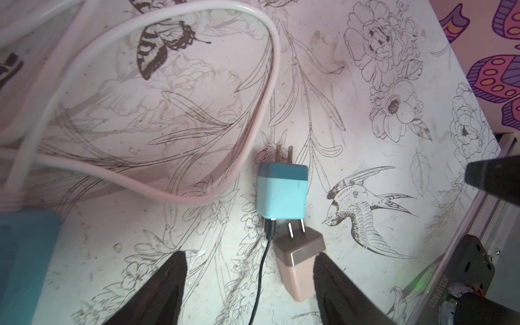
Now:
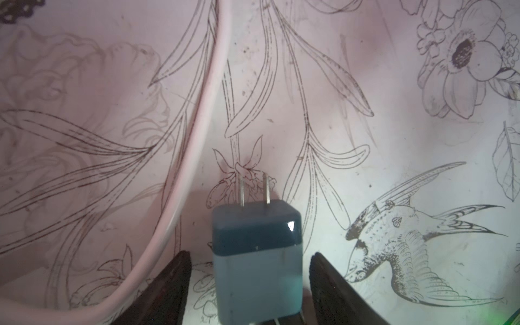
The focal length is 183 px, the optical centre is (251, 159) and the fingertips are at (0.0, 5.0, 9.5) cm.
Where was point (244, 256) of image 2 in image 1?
[281, 180]
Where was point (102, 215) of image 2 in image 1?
[201, 155]
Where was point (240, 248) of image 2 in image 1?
[279, 176]
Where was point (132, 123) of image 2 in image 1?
[223, 110]
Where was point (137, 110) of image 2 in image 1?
[227, 103]
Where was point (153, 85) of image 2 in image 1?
[236, 92]
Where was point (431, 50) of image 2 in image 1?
[377, 101]
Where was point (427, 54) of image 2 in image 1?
[375, 103]
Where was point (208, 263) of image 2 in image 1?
[251, 195]
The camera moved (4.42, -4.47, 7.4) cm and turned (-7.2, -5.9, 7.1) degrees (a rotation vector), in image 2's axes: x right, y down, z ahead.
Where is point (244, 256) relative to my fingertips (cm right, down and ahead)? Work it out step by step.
Same point in image 1: (281, 180)
Lens distortion: small
With the camera's turn undone = (281, 180) rotated by (7.2, 5.9, -7.1) degrees = (302, 152)
Parallax in y = 152 − 256 = -104 px
Pixels from centre = 152 − 159 = -7 px
Depth = (focal length × move down − pixels from centre × move ahead) / parallax = (183 × (-4.47) − (-7) × 7.4) / (-104) = (-818.01 − (-51.8)) / (-104) = -766.21 / (-104) = 7.4 cm
Right of the camera ≈ -0.3 cm
Down from the camera ≈ 3.7 cm
From the fingertips = (right, down, depth) − fingertips = (-0.3, 3.7, 7.4) − (0.0, 5.0, 9.5) = (-0.3, -1.3, -2.1) cm
Would the fingertips close on that exact spot? no
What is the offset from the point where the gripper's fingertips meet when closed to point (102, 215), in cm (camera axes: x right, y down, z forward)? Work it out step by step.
Same point in image 1: (201, 155)
Lens distortion: small
With the camera's turn undone = (201, 155) rotated by (7.2, 5.9, -7.1) degrees = (219, 137)
Parallax in x = 219 − 102 = 117 px
Pixels from centre = 219 − 251 = -32 px
Depth = (focal length × move right − pixels from centre × move ahead) / parallax = (183 × 4.42 − (-32) × 7.4) / 117 = (808.86 − (-236.8)) / 117 = 1045.66 / 117 = 8.9 cm
Right of the camera = (x − centre x) × depth / focal length = (102 − 251) × 8.9 / 183 = -7.2 cm
Down from the camera = (y − centre y) × depth / focal length = (215 − 159) × 8.9 / 183 = 2.7 cm
From the fingertips = (right, down, depth) − fingertips = (-7.2, 2.7, 8.9) − (0.0, 5.0, 9.5) = (-7.2, -2.3, -0.6) cm
Would the fingertips close on that exact spot? no
